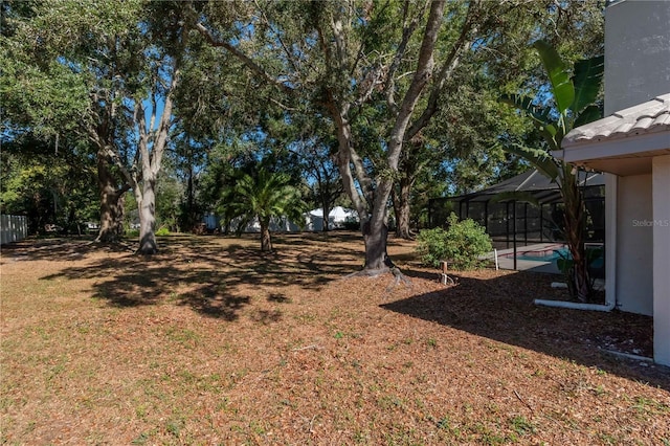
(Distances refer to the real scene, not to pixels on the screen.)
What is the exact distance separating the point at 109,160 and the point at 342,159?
1336cm

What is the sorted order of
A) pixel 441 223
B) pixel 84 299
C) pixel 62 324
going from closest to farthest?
pixel 62 324, pixel 84 299, pixel 441 223

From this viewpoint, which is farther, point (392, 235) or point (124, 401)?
point (392, 235)

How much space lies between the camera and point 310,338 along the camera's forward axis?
17.8ft

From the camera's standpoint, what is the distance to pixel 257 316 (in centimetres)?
658

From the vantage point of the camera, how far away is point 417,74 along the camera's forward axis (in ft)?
25.7

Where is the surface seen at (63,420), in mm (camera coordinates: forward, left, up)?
(3660, 2556, -1857)

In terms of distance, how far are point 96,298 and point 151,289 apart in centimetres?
111

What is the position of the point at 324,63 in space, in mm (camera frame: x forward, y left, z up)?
(9711, 274, 3986)

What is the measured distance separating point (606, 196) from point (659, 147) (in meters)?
2.73

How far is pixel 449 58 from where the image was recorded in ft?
28.6

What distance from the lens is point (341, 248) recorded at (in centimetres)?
1736

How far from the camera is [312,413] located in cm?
360

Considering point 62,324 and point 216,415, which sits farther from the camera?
point 62,324

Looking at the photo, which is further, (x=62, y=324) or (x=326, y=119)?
(x=326, y=119)

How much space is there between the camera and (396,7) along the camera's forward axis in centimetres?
1219

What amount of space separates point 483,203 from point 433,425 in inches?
516

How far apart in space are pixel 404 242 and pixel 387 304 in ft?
43.6

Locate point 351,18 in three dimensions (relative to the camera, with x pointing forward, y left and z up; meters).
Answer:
(10.38, -0.43, 5.46)

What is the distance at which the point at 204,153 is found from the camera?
21.6m

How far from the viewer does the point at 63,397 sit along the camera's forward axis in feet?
13.4

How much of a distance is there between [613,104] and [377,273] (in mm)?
5433

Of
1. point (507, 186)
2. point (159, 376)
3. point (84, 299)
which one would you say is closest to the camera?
point (159, 376)
